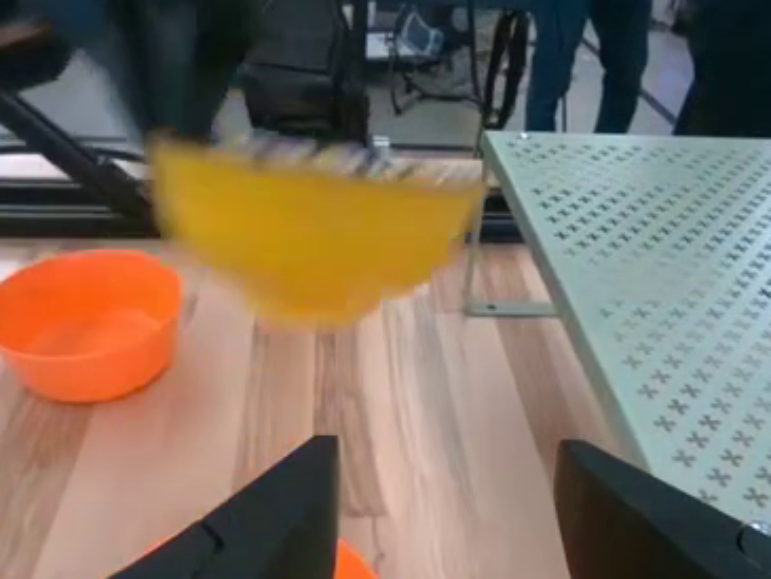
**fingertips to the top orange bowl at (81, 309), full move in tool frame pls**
Left by 224 millimetres, down by 83 millimetres and forward by 349 millimetres

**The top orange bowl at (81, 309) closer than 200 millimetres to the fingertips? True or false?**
False

